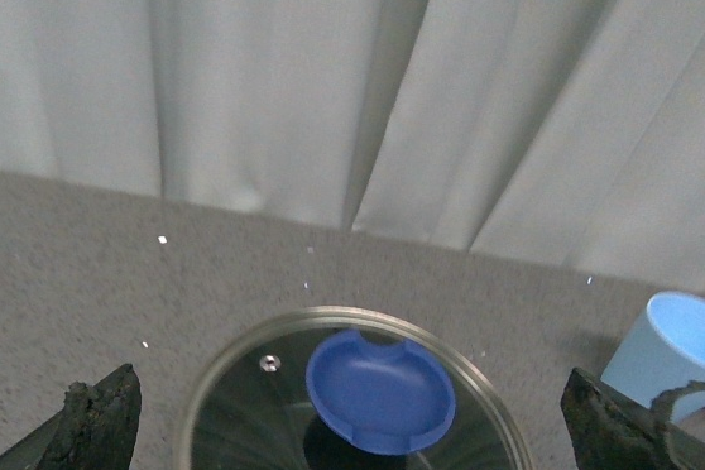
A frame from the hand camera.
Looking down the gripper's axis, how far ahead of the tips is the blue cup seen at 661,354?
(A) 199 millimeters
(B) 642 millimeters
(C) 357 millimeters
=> A
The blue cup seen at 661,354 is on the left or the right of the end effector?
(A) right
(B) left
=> A
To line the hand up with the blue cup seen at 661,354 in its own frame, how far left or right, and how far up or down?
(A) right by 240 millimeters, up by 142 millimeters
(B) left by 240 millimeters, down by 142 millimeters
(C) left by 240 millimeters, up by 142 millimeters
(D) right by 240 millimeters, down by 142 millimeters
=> D
